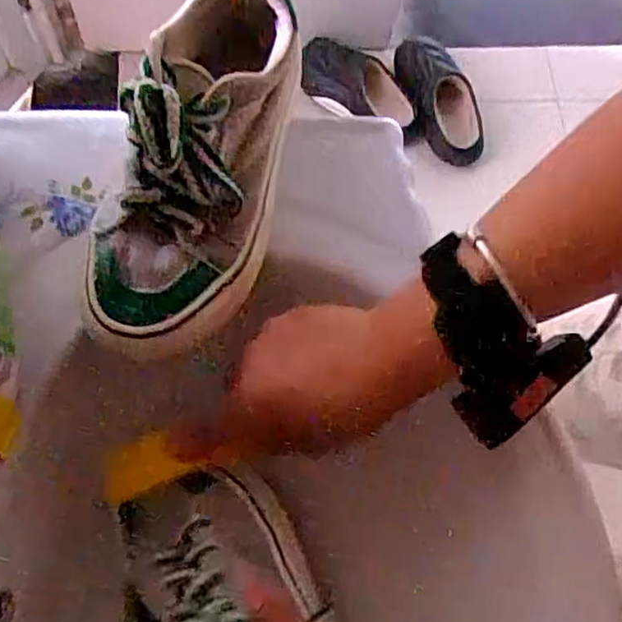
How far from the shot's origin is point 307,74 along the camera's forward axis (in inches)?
48.58

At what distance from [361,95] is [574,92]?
45.2cm

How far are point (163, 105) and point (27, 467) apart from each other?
0.210m

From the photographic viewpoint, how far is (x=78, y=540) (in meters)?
0.366

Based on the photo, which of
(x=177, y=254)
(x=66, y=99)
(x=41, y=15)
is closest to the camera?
(x=177, y=254)

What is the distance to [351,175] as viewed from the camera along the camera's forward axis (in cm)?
42.3

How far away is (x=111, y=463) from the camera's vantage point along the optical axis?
378mm

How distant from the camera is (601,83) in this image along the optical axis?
134.3 centimetres

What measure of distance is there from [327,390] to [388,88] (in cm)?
100.3

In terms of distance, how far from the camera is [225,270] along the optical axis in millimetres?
366

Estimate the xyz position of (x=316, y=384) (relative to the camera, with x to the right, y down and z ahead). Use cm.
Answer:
(0.3, 4.4, 38.8)

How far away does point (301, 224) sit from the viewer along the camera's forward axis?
0.407 meters

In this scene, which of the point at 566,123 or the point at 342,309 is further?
the point at 566,123

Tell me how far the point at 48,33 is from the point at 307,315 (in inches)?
42.61

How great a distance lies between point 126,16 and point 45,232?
1.009m

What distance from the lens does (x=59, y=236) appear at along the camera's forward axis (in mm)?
390

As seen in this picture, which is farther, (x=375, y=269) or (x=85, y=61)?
(x=85, y=61)

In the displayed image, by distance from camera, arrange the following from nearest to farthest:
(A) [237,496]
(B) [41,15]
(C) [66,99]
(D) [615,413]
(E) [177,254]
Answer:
(E) [177,254]
(A) [237,496]
(D) [615,413]
(B) [41,15]
(C) [66,99]

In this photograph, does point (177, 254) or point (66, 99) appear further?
point (66, 99)

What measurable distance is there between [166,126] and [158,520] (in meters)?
0.225

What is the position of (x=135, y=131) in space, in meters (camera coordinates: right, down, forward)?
(-0.091, -0.093, 0.334)

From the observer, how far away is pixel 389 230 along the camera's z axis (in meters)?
0.415

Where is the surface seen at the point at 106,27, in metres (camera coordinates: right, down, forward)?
(-0.394, -0.546, 1.247)
